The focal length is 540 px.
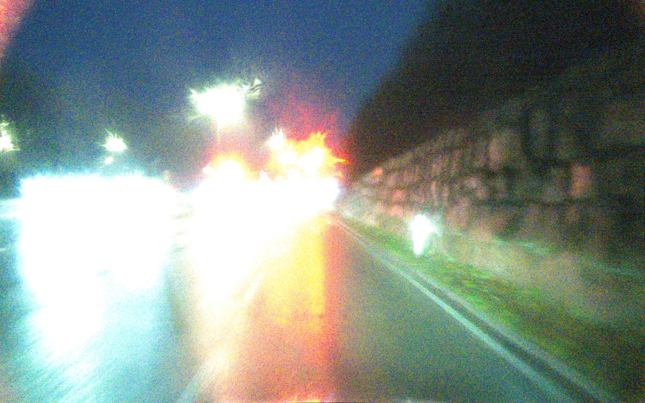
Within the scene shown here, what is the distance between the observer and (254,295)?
8614 millimetres

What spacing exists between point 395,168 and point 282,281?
13.6m

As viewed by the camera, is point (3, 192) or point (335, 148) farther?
point (335, 148)

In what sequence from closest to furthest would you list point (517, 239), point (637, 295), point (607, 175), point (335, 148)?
1. point (637, 295)
2. point (607, 175)
3. point (517, 239)
4. point (335, 148)

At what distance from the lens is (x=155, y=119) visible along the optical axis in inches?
1112

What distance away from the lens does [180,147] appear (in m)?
28.6

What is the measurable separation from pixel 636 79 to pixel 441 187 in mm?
7992

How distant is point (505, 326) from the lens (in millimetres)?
6576

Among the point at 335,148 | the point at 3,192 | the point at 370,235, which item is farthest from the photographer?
the point at 335,148

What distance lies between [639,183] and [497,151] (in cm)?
446

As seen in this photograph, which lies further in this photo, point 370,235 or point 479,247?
point 370,235

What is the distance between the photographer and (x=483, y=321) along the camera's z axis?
23.2 ft

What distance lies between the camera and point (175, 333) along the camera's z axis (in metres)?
6.32

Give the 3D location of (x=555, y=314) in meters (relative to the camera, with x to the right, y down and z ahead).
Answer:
(2.84, 1.38, 6.77)

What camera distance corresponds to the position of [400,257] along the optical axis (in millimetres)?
13995

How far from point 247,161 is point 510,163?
2752 inches

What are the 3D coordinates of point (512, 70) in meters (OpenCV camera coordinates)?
(6.31, -4.14, 18.49)

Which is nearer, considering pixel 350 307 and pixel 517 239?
pixel 350 307

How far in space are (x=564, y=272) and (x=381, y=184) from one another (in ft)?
61.8

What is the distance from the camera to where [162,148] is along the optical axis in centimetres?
2841

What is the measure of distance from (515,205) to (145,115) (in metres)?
23.0

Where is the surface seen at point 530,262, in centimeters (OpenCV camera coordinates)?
(309, 93, 826)

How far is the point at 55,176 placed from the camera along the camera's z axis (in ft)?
163
